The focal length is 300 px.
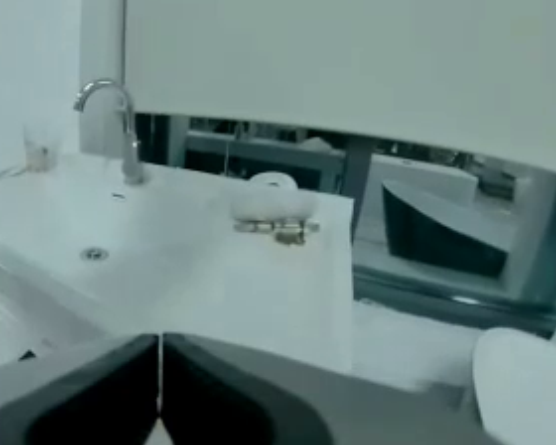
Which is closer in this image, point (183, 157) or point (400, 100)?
point (400, 100)

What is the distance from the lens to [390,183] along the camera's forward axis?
63.37 inches

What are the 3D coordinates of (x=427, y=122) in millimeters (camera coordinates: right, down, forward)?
(376, -228, 728)

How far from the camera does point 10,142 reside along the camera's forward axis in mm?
786

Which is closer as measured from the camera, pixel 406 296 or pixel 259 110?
pixel 259 110

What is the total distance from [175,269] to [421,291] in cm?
93.1

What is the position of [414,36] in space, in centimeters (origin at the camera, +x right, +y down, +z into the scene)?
(35.4, -42.0, 66.3)

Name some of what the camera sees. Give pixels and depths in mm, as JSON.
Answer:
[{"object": "faucet", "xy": [132, 161], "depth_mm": 598}, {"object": "white vanity", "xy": [139, 247], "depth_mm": 456}]

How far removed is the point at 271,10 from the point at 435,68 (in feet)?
1.42

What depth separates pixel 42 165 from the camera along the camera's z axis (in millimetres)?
669

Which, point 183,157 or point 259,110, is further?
point 183,157

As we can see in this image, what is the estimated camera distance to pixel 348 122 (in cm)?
76.2

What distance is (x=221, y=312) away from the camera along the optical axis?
32.9cm

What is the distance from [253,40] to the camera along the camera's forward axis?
0.72 metres

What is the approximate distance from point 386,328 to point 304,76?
2.480 feet

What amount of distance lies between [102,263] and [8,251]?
0.14 metres

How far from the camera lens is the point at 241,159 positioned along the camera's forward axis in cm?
140.4

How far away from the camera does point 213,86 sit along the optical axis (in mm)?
784
